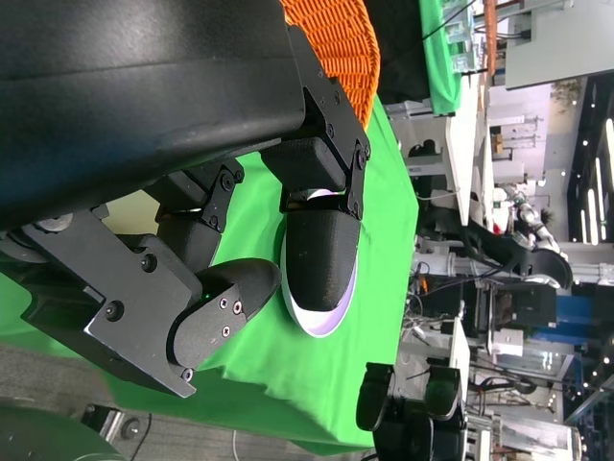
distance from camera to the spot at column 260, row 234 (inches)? It's 16.7 inches away.
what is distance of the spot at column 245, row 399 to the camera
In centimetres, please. It's 50.4 centimetres away.
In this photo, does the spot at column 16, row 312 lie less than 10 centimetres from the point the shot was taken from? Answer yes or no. No
